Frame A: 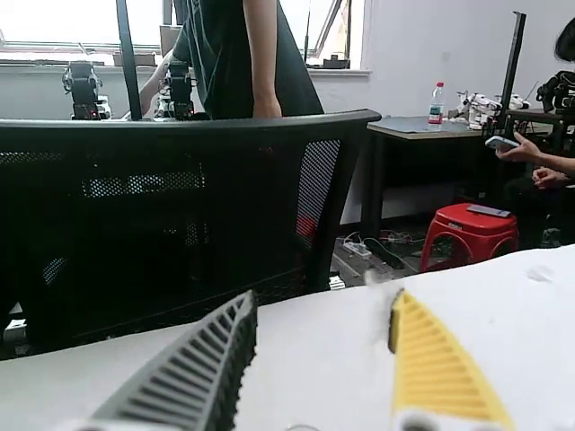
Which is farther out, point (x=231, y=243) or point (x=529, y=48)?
point (x=529, y=48)
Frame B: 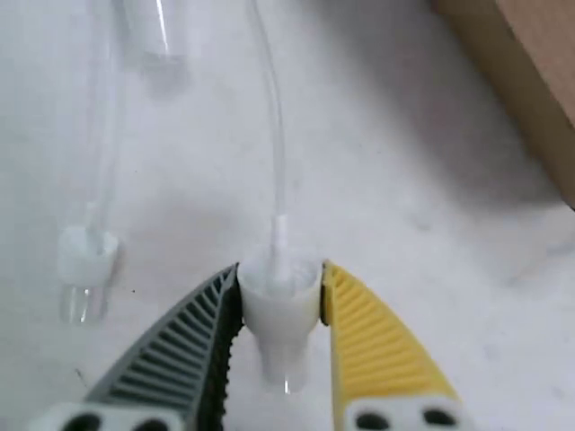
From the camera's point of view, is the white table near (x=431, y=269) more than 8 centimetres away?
yes
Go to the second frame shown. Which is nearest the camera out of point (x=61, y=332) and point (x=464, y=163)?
point (x=464, y=163)
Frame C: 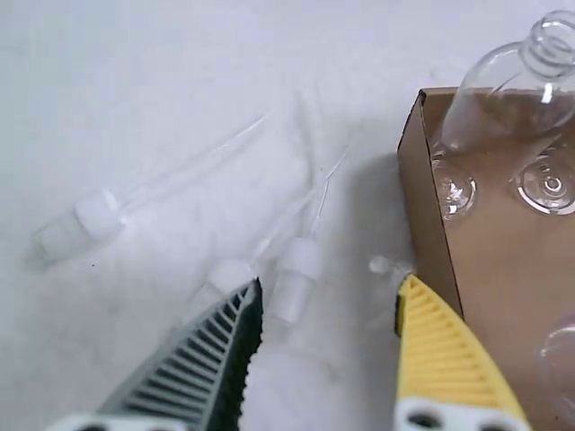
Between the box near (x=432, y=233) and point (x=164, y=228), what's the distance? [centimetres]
13 centimetres
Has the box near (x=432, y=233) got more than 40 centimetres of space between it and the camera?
no
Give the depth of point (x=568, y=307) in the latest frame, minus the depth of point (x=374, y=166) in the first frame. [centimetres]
-216 centimetres
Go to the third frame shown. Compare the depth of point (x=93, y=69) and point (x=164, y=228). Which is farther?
point (x=93, y=69)
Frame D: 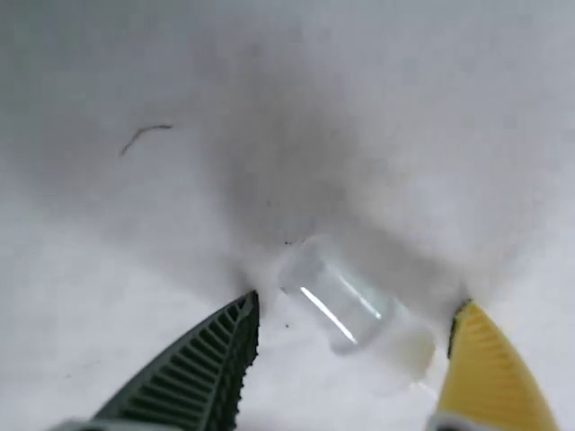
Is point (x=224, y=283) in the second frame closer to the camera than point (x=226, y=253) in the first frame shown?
yes
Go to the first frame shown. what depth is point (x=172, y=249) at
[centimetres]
59 centimetres
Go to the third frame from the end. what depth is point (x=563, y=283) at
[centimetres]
17 centimetres
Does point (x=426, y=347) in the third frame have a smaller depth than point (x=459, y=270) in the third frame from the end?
yes
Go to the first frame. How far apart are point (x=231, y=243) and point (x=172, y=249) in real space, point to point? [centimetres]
9 centimetres
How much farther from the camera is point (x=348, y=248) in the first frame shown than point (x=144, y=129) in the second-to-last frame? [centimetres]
210 centimetres
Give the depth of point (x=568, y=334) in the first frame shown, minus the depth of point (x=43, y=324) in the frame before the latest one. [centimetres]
19 centimetres
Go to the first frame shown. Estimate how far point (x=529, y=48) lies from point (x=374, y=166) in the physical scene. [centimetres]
121 centimetres
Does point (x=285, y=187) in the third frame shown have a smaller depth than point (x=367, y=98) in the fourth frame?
no
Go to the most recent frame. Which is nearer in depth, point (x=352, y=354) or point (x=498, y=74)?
point (x=498, y=74)
